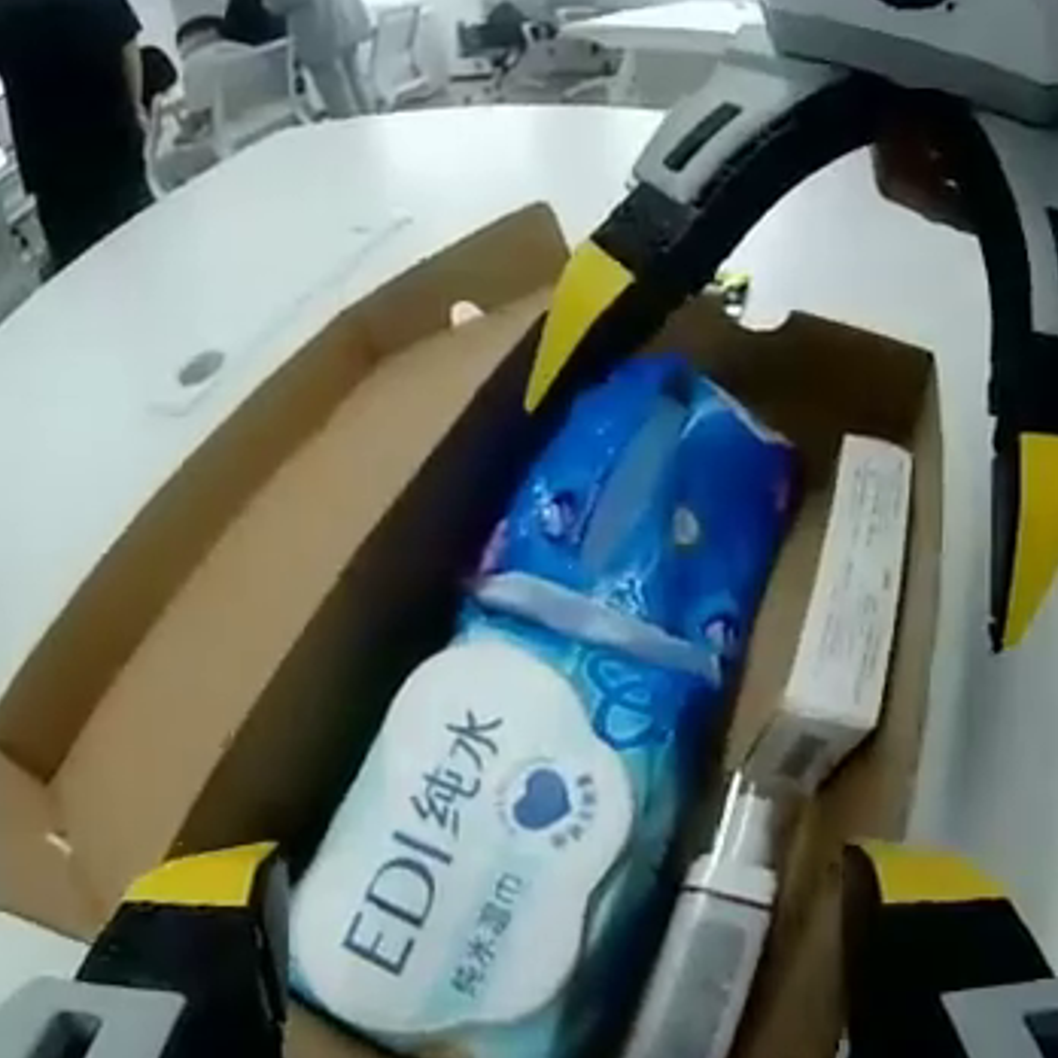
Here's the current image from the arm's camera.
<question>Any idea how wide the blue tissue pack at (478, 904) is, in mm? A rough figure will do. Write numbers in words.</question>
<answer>eighty millimetres</answer>
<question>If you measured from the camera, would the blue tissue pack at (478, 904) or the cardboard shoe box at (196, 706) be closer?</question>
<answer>the blue tissue pack</answer>
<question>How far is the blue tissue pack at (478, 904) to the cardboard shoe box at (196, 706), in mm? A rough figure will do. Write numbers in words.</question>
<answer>one hundred five millimetres</answer>
